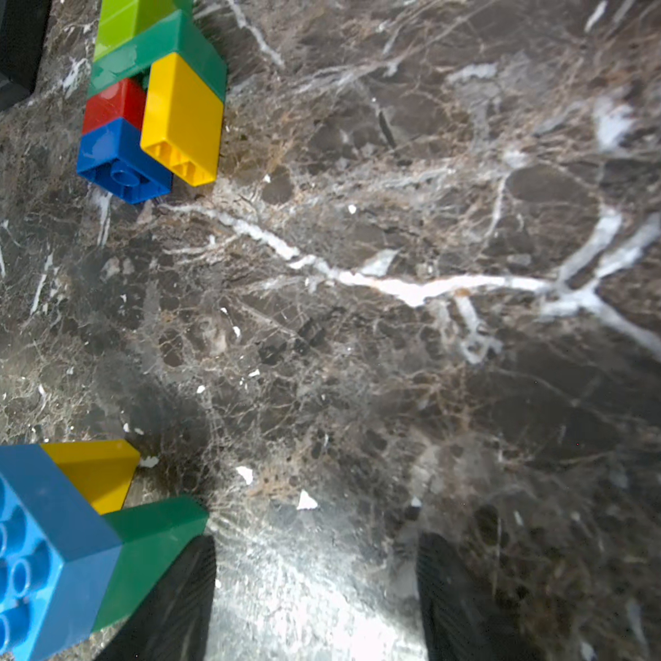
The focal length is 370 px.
### What about the dark green brick at column 153, row 543, within 10 centimeters of the jaw tips? Answer yes or no.
yes

